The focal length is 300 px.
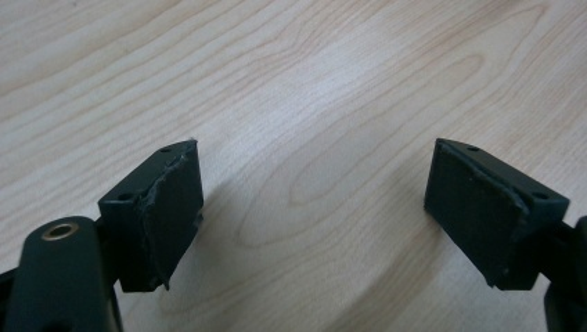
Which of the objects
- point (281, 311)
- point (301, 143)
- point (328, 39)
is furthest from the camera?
point (328, 39)

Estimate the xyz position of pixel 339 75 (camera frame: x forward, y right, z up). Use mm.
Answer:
(126, 19, 38)

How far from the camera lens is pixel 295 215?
0.101 meters

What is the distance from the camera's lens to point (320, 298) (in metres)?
0.090

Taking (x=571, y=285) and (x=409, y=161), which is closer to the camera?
(x=571, y=285)

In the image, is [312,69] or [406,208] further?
[312,69]

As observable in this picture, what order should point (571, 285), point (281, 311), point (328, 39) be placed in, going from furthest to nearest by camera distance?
point (328, 39)
point (281, 311)
point (571, 285)

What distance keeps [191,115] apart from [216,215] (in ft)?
0.140

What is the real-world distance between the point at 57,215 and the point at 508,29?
198 mm

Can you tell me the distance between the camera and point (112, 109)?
12.0cm

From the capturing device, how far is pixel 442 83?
0.123 meters

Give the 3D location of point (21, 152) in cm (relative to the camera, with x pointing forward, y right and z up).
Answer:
(11.3, -10.3, 0.5)

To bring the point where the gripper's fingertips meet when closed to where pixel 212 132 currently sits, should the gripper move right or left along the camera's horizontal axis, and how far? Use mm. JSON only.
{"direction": "left", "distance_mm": 41}

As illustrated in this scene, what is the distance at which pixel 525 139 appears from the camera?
0.112m

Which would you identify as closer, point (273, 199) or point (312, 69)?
point (273, 199)

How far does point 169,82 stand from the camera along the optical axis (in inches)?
4.95

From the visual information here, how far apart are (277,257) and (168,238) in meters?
0.036

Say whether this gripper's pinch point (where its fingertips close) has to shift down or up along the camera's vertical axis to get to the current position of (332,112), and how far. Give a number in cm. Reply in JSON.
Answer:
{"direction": "up", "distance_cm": 2.3}

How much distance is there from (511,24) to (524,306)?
0.399ft

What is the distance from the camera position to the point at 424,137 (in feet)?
0.369

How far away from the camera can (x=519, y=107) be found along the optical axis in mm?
117

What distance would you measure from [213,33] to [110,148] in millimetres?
68

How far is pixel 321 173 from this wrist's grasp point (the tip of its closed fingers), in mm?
5

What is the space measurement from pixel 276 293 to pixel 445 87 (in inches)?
4.03

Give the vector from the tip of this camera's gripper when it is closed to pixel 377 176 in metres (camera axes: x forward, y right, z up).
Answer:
(-0.005, 0.020, -0.002)

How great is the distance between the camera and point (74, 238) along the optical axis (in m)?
0.060

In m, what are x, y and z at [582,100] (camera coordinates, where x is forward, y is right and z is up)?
(0.118, 0.114, 0.026)
